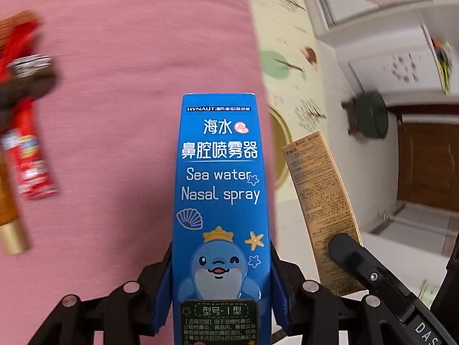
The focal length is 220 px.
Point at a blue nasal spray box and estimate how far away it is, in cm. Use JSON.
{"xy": [222, 204], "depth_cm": 9.9}
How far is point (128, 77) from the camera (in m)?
0.20
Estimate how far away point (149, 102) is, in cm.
21.9
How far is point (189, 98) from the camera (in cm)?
11.7
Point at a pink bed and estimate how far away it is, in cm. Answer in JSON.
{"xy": [114, 63], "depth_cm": 19.1}
